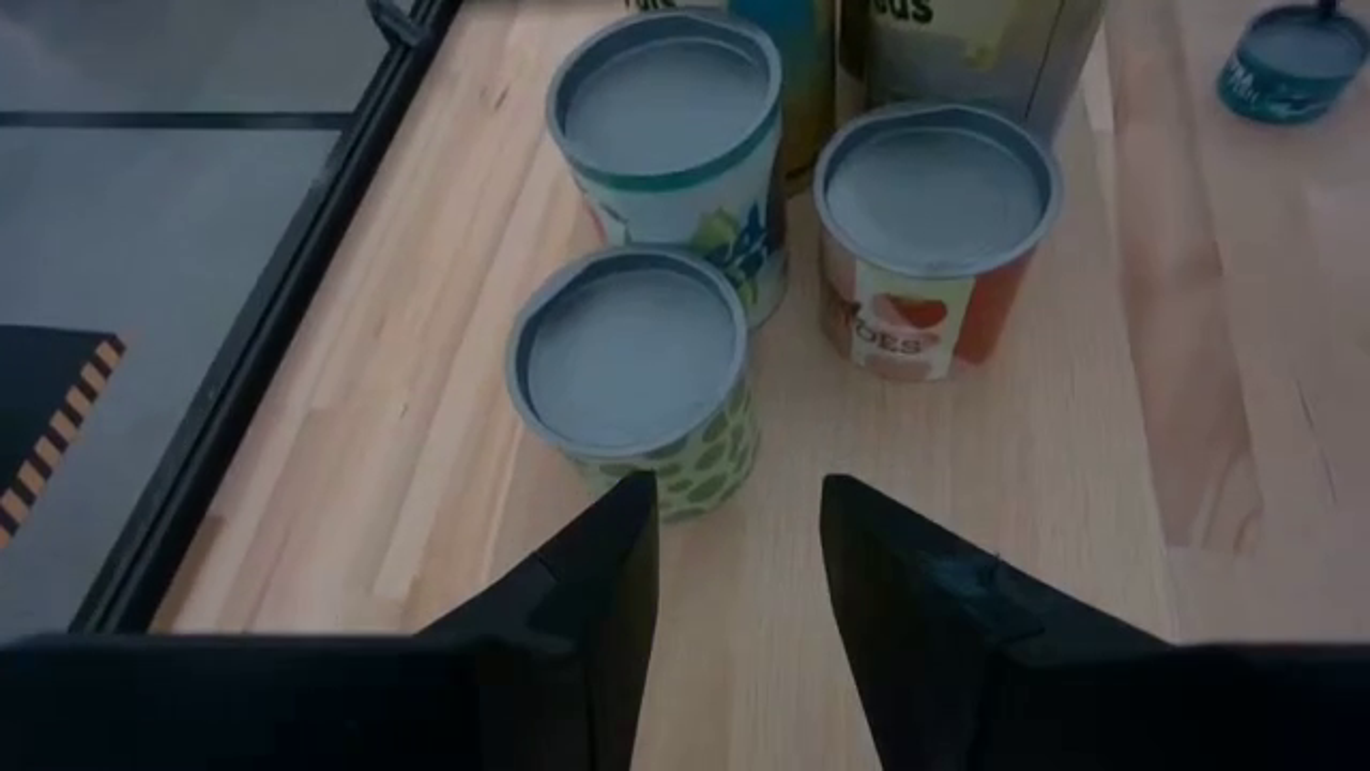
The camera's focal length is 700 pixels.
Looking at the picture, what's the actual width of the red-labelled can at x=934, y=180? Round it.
5 cm.
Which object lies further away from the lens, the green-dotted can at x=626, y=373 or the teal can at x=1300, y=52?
The teal can.
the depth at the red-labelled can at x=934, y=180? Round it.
19 cm.
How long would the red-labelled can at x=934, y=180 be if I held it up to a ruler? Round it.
8 cm.
